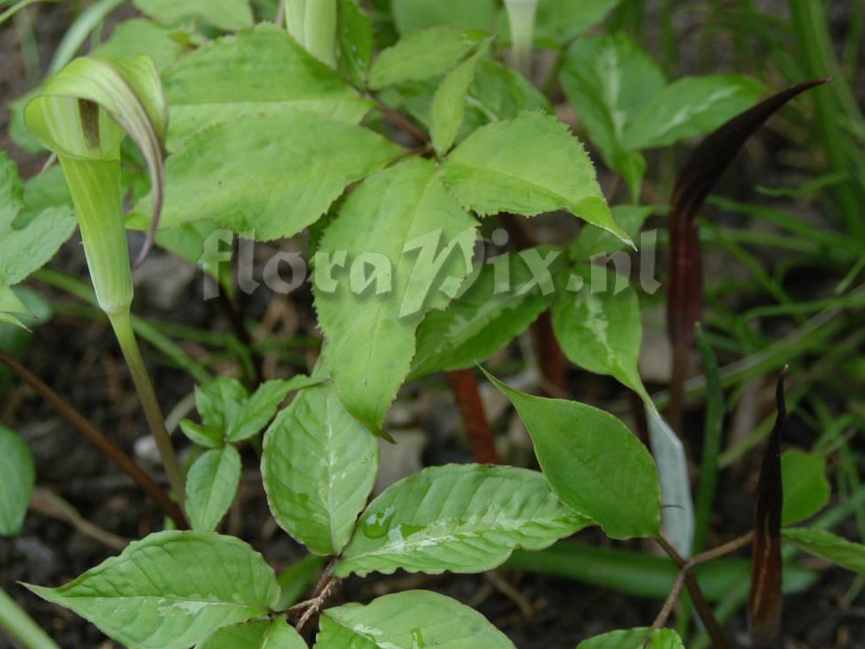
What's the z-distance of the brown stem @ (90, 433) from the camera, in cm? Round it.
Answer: 62
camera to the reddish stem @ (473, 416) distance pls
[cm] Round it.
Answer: 67
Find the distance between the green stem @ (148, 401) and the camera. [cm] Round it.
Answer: 60
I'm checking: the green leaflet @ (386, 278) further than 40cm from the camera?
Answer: Yes
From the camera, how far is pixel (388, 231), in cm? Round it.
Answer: 56
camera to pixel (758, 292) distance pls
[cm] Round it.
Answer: 81
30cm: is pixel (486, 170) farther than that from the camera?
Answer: Yes
